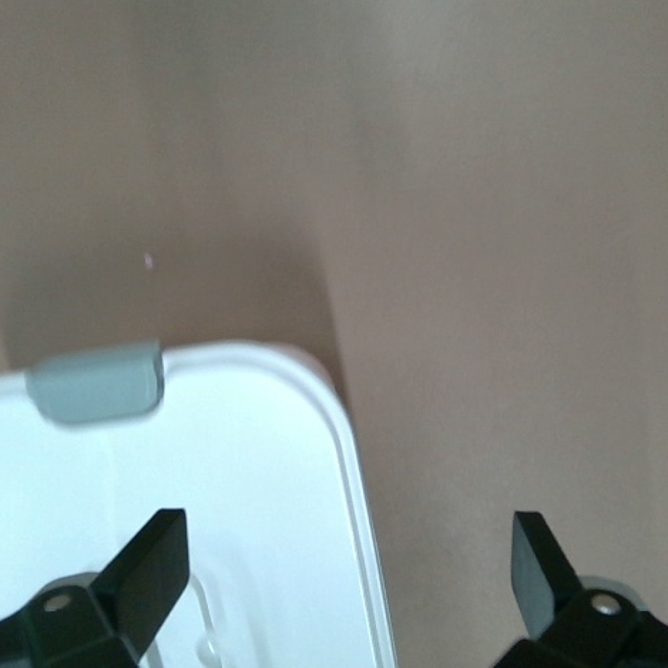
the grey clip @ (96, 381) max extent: 6.5 centimeters.
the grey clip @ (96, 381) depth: 26.6 centimeters.
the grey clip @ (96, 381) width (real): 3.7 centimeters.
